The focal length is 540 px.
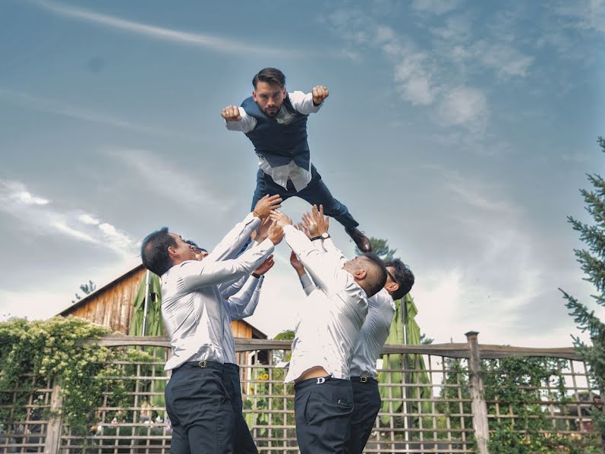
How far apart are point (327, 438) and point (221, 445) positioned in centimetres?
52

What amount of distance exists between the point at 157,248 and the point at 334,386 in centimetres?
132

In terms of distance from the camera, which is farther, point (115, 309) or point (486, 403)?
point (115, 309)

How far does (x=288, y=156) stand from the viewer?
3.51 metres

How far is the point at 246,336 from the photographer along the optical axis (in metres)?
17.0

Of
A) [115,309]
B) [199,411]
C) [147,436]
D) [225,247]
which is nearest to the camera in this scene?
[199,411]

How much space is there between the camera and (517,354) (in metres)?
7.69

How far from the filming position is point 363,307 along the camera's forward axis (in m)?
2.79

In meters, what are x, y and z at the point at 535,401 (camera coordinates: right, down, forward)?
(3.27, 2.45, 7.59)

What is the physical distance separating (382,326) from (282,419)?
4524mm

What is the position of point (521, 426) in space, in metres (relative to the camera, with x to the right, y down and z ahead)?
(3.03, 2.76, 7.47)

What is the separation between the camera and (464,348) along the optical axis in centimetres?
769

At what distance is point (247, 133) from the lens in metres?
3.37

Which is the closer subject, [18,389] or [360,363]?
[360,363]

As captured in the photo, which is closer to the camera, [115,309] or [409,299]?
[409,299]

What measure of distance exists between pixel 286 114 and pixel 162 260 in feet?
3.79

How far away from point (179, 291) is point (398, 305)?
6874 millimetres

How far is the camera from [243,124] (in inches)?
128

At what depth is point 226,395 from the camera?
276cm

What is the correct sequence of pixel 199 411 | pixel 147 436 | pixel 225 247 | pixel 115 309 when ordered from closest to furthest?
1. pixel 199 411
2. pixel 225 247
3. pixel 147 436
4. pixel 115 309

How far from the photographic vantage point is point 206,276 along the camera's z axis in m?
2.86

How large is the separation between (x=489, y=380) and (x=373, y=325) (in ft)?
16.2

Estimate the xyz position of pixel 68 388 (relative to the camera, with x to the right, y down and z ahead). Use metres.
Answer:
(-3.08, 2.13, 7.02)
